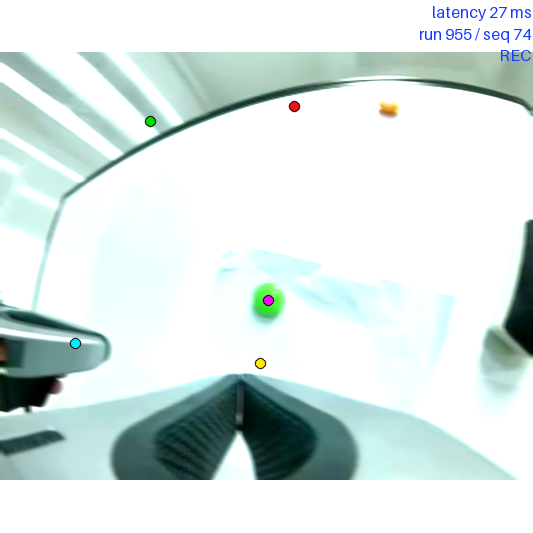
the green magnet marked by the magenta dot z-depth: 7.0 inches.
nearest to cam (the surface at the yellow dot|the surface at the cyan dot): The surface at the cyan dot.
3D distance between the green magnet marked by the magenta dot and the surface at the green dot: 30.1 inches.
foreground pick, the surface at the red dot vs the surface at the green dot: The surface at the red dot.
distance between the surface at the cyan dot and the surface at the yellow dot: 5.9 inches.
